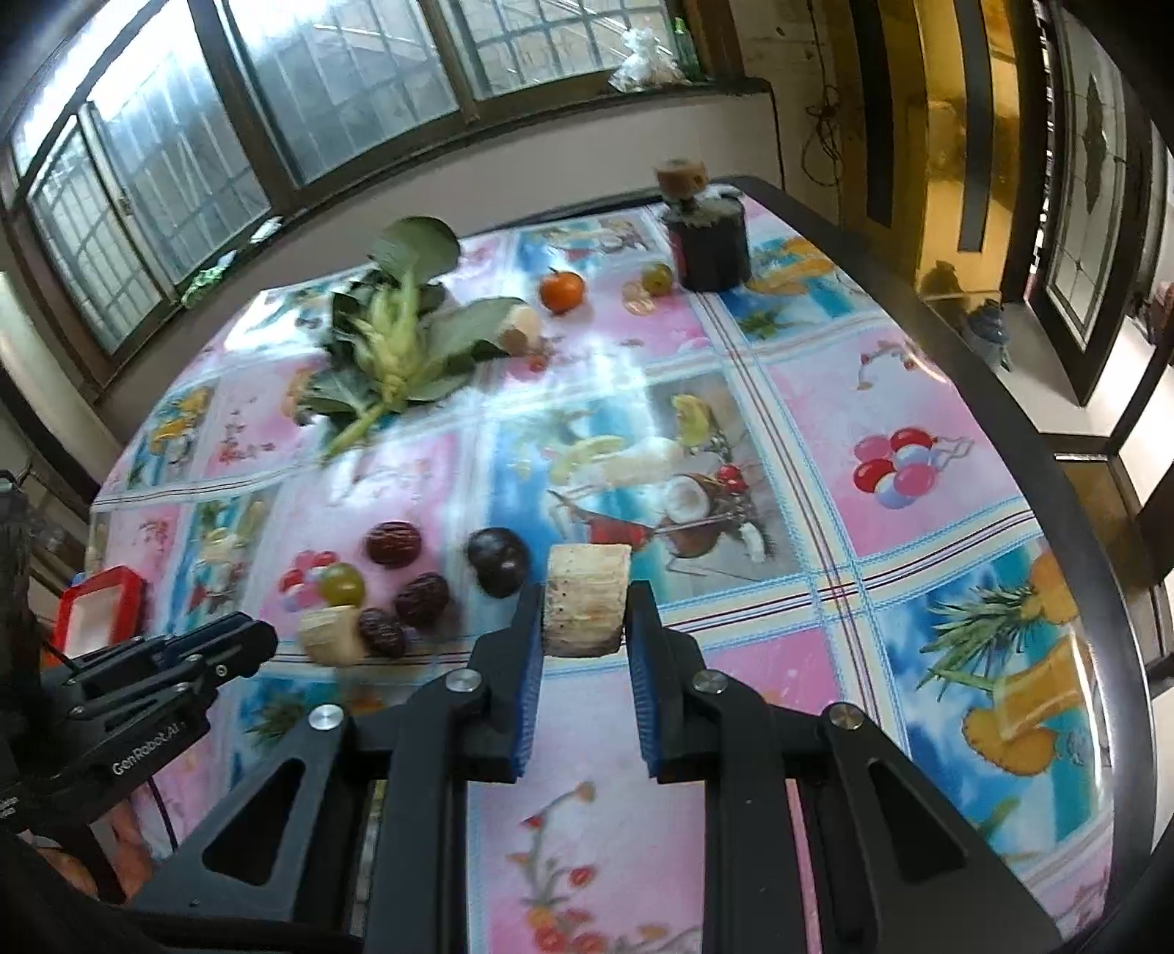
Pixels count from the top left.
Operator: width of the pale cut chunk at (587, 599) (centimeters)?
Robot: 1.9 centimeters
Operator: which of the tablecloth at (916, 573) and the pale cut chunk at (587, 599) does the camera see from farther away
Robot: The tablecloth
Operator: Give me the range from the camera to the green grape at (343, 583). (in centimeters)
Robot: 17.3 centimeters
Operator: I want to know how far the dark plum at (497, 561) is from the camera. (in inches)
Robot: 6.2 inches
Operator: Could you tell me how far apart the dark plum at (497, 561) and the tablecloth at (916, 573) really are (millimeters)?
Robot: 153 millimeters
